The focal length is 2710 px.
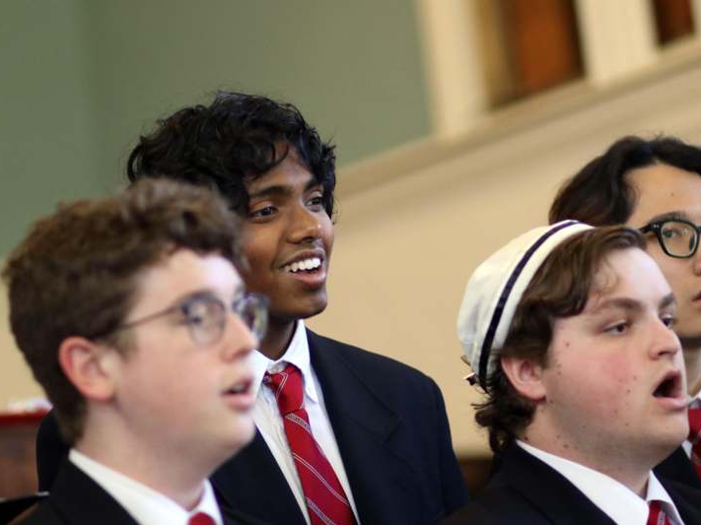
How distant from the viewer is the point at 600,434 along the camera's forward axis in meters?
5.10

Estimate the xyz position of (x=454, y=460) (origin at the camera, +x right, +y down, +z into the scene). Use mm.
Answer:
(234, 448, 6118)

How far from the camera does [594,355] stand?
5.14 metres

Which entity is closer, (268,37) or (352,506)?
(352,506)

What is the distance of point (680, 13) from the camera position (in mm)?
13686

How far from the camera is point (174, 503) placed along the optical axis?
4.25m

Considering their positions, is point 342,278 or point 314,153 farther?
point 342,278

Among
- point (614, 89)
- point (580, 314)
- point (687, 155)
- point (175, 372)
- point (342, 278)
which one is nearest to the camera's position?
point (175, 372)

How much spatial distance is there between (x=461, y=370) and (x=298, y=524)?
29.8 ft

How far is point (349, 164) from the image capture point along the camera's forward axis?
54.4 feet

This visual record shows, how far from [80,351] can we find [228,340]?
0.24 metres

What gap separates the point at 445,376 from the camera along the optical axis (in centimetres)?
1481

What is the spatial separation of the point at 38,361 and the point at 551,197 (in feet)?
32.0

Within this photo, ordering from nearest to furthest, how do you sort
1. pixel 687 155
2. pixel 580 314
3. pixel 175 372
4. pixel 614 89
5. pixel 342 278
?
pixel 175 372 → pixel 580 314 → pixel 687 155 → pixel 614 89 → pixel 342 278

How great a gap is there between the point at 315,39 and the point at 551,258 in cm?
1153

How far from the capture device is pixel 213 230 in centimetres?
449

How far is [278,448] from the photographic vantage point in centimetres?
561

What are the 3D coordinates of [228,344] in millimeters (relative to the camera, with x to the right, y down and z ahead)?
(-192, 129, 4258)

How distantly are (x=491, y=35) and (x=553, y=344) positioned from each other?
10261 millimetres

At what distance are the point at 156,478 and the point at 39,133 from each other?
604 inches

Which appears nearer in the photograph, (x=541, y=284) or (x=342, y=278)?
(x=541, y=284)

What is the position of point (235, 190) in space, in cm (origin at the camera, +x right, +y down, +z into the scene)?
(-25, -15, 582)

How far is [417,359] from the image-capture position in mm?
15181
